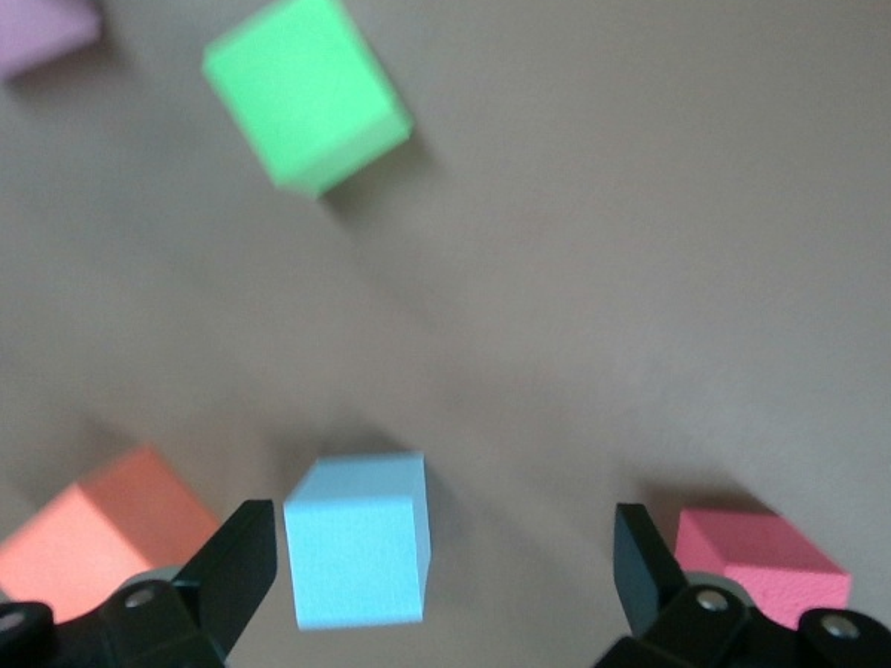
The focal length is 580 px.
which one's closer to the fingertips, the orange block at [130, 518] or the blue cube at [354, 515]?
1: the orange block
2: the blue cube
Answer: 2
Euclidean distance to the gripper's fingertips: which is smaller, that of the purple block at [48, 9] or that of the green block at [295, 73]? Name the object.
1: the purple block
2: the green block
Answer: 2
